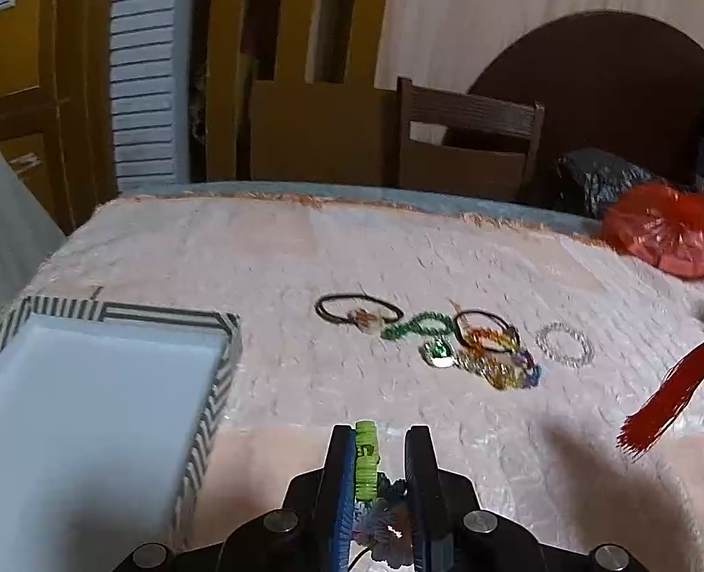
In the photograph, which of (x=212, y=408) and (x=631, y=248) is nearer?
(x=212, y=408)

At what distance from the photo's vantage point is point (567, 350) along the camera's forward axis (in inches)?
15.12

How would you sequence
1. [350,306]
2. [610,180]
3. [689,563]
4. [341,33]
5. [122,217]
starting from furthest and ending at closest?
[341,33], [610,180], [122,217], [350,306], [689,563]

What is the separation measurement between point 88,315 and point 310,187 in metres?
0.429

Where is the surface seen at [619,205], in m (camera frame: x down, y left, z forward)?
(-0.149, -0.450, 0.620)

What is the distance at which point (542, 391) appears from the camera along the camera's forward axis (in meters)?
0.333

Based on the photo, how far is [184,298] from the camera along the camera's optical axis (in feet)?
1.302

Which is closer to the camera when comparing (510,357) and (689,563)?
(689,563)

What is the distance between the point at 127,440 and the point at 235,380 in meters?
0.097

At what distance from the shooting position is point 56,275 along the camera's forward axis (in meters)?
0.414

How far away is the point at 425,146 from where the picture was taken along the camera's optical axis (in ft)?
3.158

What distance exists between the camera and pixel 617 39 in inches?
37.58

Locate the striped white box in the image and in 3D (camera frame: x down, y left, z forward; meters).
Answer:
(35, 419), at (0.092, 0.245, 0.250)

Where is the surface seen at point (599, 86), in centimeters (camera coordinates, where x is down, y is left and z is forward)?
(-61.8, -71.2, 102.0)

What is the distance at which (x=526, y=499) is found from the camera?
24.2 centimetres

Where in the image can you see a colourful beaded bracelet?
(365,464)

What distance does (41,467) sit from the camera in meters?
0.218

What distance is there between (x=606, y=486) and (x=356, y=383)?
21.0 centimetres

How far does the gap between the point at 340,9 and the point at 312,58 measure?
155mm
